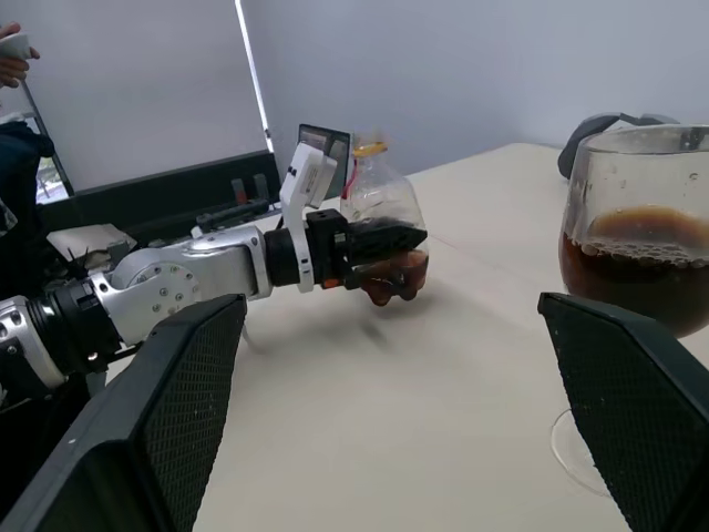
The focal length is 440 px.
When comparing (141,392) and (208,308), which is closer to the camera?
(141,392)

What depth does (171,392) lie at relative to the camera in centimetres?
6.4

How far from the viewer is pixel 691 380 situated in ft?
0.20

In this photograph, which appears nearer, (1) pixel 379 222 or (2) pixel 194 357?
(2) pixel 194 357

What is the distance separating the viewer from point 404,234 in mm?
379

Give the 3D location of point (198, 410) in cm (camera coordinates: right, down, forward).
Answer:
(-2.5, 2.5, 7.3)

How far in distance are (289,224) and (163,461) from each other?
0.969 ft

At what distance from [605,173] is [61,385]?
347mm

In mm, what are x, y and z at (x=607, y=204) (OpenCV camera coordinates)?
(99, -23, 170)

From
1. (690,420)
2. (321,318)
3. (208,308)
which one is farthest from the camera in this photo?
(321,318)

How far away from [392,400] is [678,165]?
0.22 meters

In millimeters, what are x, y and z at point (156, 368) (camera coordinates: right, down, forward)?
(-29, 16, 66)

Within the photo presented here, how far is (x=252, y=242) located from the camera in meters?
0.35

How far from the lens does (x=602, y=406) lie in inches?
3.12

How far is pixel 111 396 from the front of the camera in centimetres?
6.2

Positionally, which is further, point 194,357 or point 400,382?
point 400,382

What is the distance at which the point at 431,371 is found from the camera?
330 millimetres

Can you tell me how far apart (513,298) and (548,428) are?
0.492 ft

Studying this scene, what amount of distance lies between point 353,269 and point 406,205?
0.233ft

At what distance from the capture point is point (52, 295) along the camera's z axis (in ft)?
0.98

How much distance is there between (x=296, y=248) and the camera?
1.146 feet

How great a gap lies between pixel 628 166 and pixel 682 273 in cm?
4.4

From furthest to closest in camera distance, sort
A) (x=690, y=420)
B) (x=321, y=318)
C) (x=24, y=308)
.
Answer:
1. (x=321, y=318)
2. (x=24, y=308)
3. (x=690, y=420)
